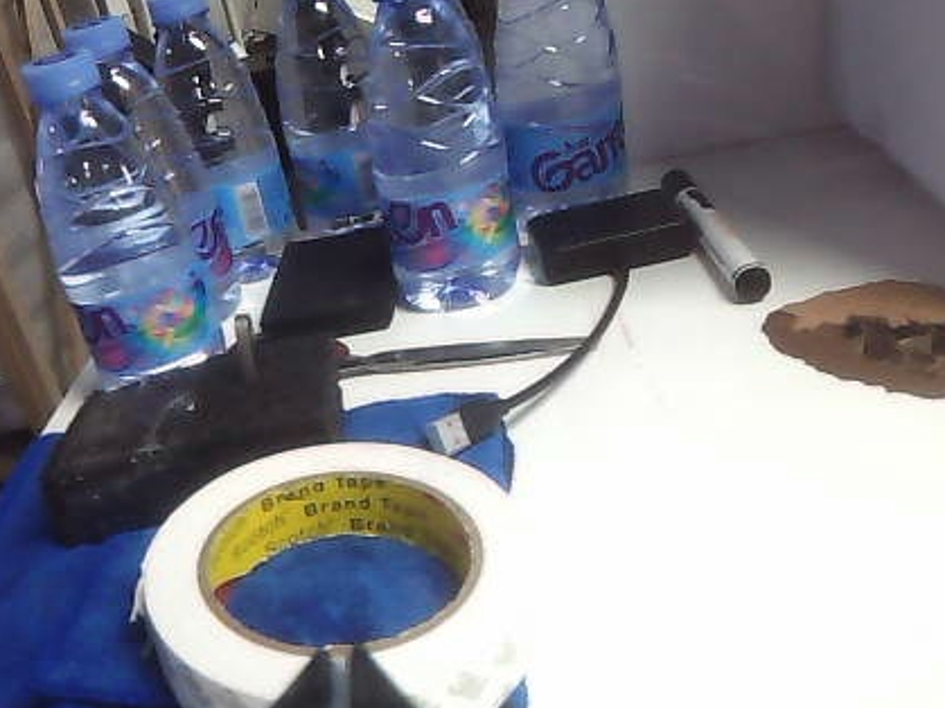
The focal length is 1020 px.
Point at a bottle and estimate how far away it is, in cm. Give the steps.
Pixel: (440, 177)
Edges: (370, 142), (495, 120)
Apparent size = √((495 − 370)² + (142 − 120)²) = 127 px
Actual size ≈ 6.0 cm
Distance from the camera = focal length × actual size ÷ apparent size = 1020 × 6.0 ÷ 127 = 48.2 cm
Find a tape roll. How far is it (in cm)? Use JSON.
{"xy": [456, 664], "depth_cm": 27.3}
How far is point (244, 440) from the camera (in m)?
0.387
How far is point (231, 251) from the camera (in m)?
0.601
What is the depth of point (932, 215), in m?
0.495
